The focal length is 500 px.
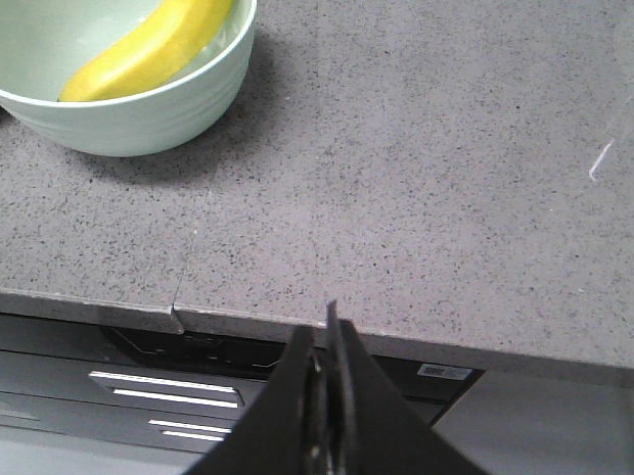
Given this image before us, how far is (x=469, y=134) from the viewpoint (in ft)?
1.316

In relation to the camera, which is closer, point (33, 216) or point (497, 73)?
point (33, 216)

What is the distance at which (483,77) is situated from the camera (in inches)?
17.17

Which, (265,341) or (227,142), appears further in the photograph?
(227,142)

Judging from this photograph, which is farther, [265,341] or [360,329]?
[265,341]

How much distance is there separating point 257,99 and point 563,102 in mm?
256

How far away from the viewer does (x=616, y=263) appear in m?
0.340

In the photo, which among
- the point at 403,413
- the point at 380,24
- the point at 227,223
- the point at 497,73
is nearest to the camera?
the point at 403,413

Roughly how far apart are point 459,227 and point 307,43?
0.746 ft

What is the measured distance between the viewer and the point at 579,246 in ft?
1.138

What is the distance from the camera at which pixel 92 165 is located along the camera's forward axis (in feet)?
1.242

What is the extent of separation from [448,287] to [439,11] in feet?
0.974

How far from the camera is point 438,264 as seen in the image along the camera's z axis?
1.111ft

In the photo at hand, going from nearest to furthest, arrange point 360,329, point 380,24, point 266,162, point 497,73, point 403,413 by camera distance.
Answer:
point 403,413 → point 360,329 → point 266,162 → point 497,73 → point 380,24

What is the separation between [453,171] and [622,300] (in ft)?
0.459

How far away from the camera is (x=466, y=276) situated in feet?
1.097

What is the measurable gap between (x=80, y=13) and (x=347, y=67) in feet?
0.729

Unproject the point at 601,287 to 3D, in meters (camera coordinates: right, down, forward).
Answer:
(0.184, 0.032, 0.331)

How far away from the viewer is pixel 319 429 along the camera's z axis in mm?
91

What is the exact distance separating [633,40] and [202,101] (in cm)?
40.5

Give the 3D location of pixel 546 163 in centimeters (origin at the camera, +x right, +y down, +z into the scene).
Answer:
(17.5, -5.6, 38.6)

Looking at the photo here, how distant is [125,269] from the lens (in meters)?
0.333

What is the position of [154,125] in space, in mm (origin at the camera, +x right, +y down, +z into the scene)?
(-100, -69, 310)
